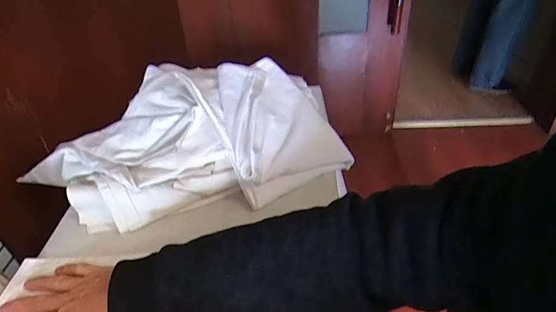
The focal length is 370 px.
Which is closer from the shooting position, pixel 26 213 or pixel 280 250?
pixel 280 250

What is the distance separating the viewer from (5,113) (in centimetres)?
61.9

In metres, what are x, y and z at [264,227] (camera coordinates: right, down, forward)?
(-0.014, 0.073, 0.376)

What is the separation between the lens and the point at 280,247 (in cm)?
35.5

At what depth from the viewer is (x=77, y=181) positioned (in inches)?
21.34

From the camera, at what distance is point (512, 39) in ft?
6.55

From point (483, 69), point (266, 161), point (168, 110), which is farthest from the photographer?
point (483, 69)

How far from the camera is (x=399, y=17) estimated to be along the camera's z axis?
5.449 ft

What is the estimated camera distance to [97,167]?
0.51m

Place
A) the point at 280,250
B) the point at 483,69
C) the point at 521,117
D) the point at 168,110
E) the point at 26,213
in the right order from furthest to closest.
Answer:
1. the point at 483,69
2. the point at 521,117
3. the point at 26,213
4. the point at 168,110
5. the point at 280,250

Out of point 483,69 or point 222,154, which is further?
point 483,69

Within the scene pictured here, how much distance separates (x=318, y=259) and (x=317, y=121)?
1.010 feet

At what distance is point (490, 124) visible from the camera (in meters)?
1.84

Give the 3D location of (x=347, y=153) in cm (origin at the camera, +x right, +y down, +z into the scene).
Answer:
(11.0, -0.4, 58.1)

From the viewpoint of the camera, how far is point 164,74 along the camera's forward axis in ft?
2.15

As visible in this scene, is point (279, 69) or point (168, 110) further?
point (279, 69)

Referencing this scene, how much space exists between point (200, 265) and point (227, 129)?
0.23m

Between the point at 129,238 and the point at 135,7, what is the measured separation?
1135 mm

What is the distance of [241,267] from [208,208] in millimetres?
170

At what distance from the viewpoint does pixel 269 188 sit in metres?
0.52

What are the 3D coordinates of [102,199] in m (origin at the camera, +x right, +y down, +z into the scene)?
(-0.234, 0.058, 0.488)

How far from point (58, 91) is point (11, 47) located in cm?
13.0

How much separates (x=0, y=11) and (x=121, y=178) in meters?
0.63
